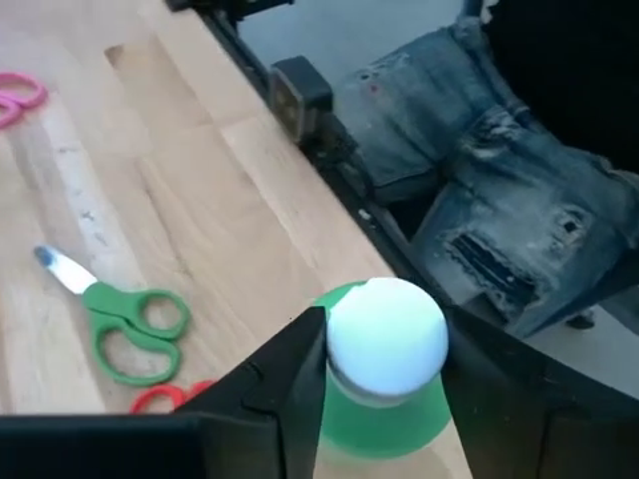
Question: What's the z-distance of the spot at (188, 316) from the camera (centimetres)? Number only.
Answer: 26.3

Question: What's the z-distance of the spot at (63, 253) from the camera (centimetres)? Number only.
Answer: 28.9

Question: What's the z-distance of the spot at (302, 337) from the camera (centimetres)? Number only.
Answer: 8.5

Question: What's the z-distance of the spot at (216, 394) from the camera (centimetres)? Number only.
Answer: 6.4

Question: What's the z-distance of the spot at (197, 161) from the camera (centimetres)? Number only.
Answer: 32.6

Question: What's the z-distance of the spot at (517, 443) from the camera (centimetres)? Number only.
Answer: 6.5

